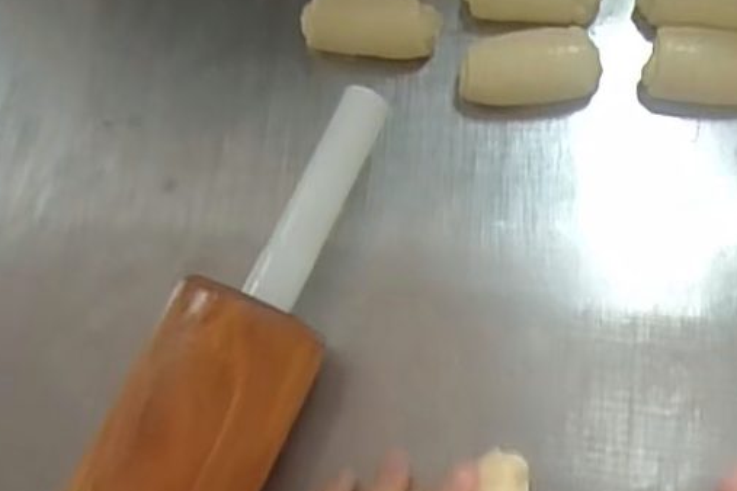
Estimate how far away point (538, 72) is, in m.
0.472
